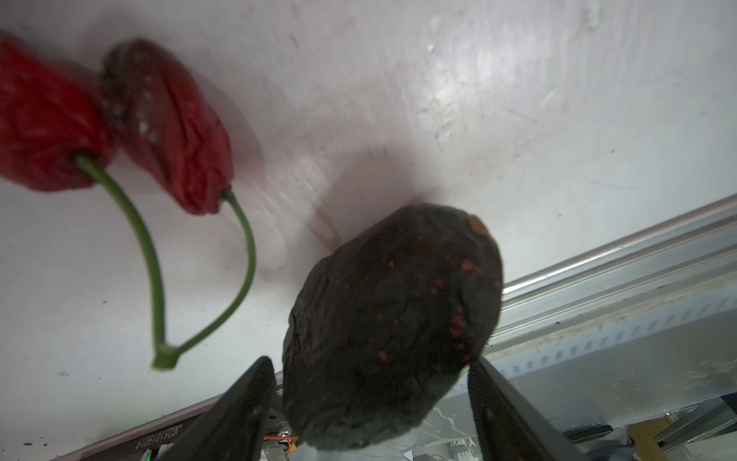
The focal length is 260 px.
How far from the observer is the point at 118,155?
7.1cm

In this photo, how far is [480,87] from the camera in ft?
0.24

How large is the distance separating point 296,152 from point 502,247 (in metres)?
0.10

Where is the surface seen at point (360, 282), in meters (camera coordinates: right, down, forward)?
(-0.002, 0.014, 0.067)

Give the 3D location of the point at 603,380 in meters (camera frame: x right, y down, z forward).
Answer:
(0.243, 0.149, 0.267)

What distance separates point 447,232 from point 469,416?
294 millimetres

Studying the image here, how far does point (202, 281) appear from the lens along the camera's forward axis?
0.11 metres

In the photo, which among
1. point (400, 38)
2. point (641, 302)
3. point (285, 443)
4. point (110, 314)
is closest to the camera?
point (400, 38)

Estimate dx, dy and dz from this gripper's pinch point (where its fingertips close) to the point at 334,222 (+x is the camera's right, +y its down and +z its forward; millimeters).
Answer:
(-12, -52, 2)

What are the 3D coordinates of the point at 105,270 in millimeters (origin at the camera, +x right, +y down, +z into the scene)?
(-98, 15, 95)

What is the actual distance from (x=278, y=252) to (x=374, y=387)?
0.194 ft

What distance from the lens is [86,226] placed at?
0.08 metres

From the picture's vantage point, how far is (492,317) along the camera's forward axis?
0.222 feet

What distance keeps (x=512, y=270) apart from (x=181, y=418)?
243mm

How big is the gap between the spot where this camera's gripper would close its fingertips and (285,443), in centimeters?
18.2

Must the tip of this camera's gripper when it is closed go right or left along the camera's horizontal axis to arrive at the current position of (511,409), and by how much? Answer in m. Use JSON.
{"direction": "right", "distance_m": 0.038}

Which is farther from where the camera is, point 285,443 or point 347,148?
point 285,443

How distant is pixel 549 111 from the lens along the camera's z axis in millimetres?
79

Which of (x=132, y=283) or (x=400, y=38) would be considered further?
(x=132, y=283)

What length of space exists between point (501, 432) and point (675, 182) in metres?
0.12

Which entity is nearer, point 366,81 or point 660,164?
point 366,81

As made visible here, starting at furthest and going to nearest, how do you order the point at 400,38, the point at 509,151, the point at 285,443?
1. the point at 285,443
2. the point at 509,151
3. the point at 400,38

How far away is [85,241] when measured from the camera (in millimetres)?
87

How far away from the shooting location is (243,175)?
79mm

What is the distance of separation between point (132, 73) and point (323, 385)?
2.97 inches

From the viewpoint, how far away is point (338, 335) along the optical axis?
0.07m

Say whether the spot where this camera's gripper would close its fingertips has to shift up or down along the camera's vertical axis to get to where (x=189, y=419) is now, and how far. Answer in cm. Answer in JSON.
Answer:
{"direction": "down", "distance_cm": 8.1}
